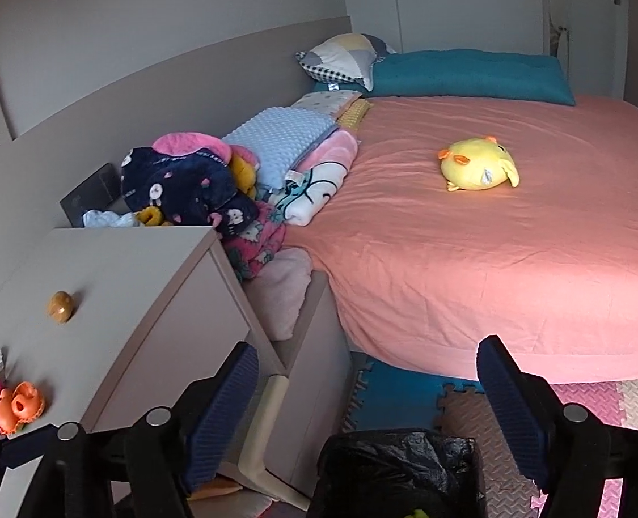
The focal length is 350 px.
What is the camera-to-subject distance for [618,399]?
26.98 inches

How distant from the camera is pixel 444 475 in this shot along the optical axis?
61.9 centimetres

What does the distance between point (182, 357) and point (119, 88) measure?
2.419 ft

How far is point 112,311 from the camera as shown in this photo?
0.334m

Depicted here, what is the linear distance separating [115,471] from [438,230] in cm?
77.6

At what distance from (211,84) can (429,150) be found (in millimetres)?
775

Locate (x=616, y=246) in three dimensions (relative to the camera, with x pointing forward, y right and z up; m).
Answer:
(0.581, 0.670, 0.027)

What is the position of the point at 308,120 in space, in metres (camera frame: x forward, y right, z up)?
(1.054, -0.043, 0.438)

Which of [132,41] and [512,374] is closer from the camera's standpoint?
[512,374]

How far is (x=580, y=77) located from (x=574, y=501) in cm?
432.3

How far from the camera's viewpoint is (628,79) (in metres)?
1.781

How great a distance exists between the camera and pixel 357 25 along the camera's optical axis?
7.591 feet

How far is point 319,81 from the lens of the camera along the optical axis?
170.3 centimetres

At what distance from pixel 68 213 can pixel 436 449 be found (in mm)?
947

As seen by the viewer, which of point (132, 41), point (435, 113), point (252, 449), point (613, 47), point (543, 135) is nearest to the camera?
point (252, 449)

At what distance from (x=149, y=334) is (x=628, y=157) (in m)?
1.425

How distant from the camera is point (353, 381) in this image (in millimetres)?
1019

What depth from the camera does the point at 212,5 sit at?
3.161ft

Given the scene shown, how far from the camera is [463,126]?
47.71 inches

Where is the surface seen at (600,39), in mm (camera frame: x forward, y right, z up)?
(2256, 2939, 2432)

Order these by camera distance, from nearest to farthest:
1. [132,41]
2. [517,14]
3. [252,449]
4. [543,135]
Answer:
1. [252,449]
2. [132,41]
3. [543,135]
4. [517,14]

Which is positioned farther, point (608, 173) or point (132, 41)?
point (608, 173)

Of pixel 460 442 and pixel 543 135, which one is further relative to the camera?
pixel 543 135
